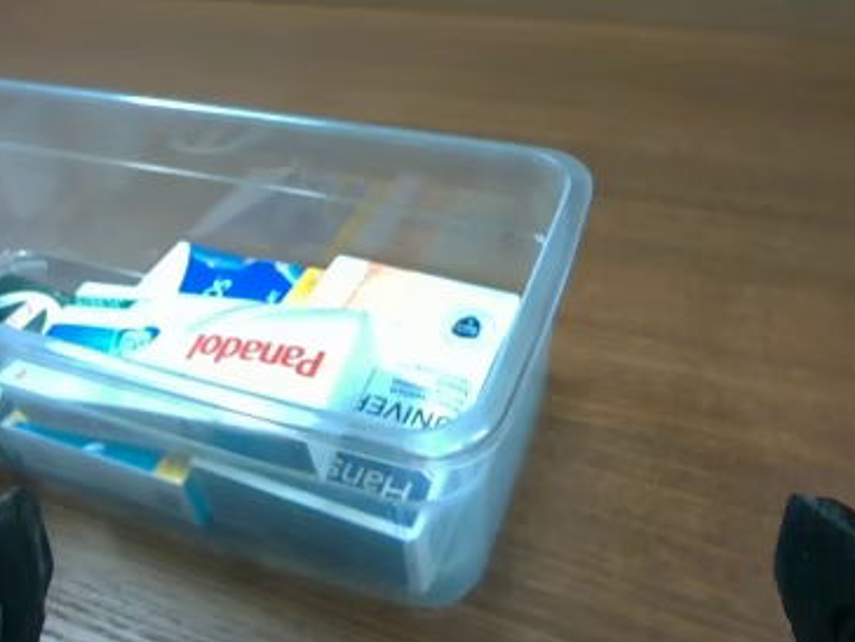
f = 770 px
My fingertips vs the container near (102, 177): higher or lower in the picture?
lower
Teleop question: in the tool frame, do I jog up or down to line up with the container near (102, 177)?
down
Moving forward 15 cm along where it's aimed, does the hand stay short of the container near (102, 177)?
yes
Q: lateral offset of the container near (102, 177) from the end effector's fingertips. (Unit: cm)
left 15.7 cm
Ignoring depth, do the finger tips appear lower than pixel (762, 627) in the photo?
no
